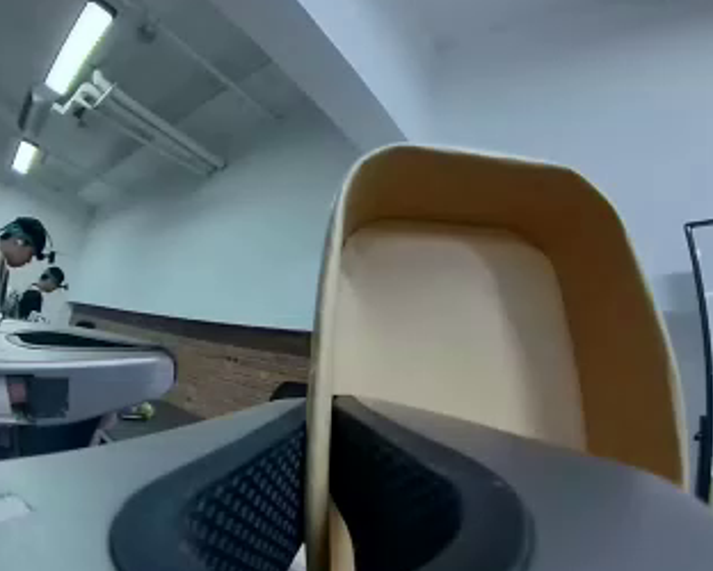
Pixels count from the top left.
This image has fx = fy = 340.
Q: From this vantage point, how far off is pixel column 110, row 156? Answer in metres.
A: 3.29 m
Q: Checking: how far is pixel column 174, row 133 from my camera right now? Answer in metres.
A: 2.40 m
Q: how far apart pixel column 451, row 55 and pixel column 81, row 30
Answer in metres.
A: 2.32 m
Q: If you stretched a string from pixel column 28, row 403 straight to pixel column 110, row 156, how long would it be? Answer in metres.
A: 4.45 m
